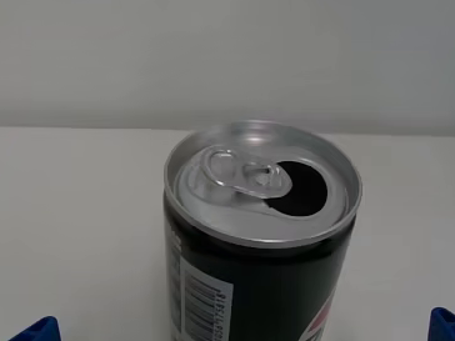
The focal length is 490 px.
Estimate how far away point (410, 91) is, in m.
0.339
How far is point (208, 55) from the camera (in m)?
0.316
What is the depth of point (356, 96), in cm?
34.0
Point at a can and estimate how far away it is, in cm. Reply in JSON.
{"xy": [259, 286], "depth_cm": 11.8}
